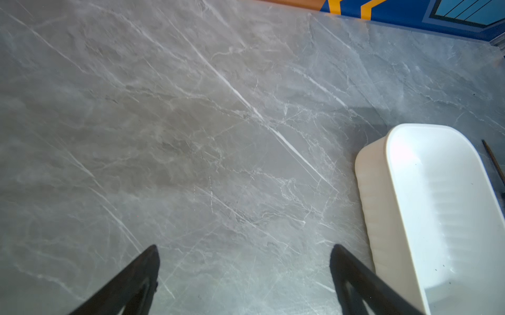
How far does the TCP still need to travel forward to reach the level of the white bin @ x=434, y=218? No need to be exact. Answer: 6 inches
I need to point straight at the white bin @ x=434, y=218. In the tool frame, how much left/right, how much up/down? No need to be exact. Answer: 12 inches to the right, then 5 inches down
